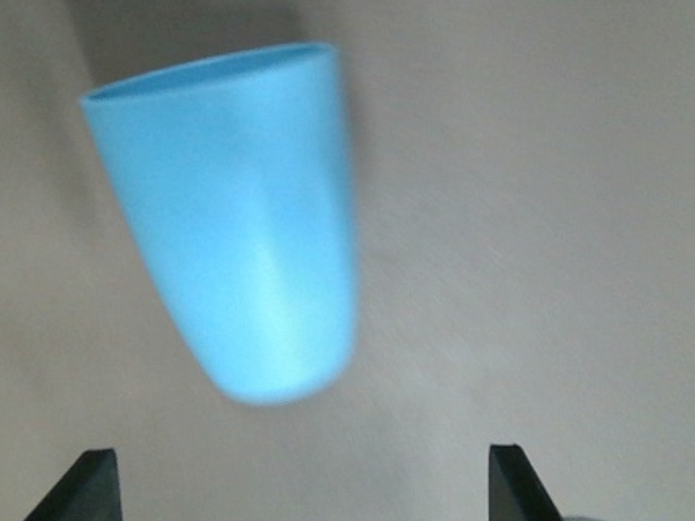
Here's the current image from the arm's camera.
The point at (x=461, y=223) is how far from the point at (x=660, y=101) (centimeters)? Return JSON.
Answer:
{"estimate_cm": 9.2}
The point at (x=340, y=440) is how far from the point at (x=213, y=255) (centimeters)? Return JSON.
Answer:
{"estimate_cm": 13.5}
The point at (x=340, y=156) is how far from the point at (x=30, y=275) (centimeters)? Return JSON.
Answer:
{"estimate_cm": 13.5}
